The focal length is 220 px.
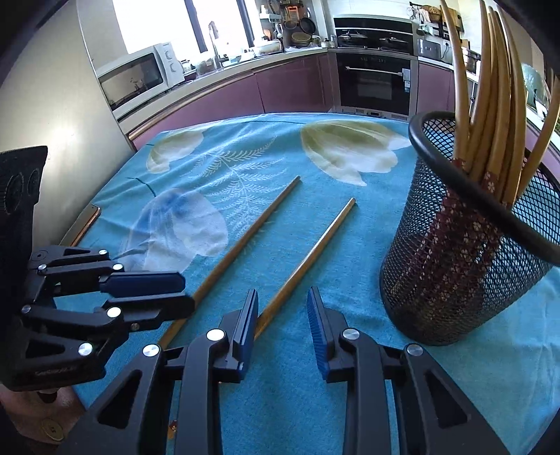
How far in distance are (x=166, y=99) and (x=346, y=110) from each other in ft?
6.89

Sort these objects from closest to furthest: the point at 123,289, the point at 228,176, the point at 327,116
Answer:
the point at 123,289, the point at 228,176, the point at 327,116

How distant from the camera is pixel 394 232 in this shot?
146 millimetres

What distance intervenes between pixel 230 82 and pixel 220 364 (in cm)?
101.7

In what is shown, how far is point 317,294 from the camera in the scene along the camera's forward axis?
0.11m

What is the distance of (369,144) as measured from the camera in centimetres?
21.5

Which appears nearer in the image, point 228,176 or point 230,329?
point 230,329

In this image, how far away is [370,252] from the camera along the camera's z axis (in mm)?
140

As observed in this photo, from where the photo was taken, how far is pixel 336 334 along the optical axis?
0.269 ft

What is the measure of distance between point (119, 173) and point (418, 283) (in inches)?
19.86

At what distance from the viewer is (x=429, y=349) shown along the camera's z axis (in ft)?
0.30

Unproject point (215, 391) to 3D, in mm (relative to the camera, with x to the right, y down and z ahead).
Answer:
(-21, 48, 54)

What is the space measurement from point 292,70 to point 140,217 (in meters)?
1.51

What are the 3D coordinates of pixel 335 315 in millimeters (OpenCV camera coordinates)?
(25, 34, 95)

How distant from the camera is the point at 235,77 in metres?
0.74

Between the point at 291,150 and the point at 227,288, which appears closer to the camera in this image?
the point at 227,288

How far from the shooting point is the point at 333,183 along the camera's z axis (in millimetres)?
189
